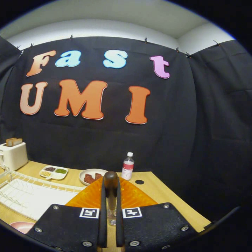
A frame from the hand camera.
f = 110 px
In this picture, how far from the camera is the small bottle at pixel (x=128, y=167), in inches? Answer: The depth is 21.1 in.
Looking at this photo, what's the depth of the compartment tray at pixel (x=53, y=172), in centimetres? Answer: Close to 45.8 cm.
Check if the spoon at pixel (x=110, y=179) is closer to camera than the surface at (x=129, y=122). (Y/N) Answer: Y.
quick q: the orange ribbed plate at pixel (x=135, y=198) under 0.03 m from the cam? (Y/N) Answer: N.
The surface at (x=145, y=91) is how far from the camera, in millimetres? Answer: Somewhere near 749 mm.
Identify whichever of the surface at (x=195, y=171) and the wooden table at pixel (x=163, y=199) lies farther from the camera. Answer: The surface at (x=195, y=171) lies farther out.
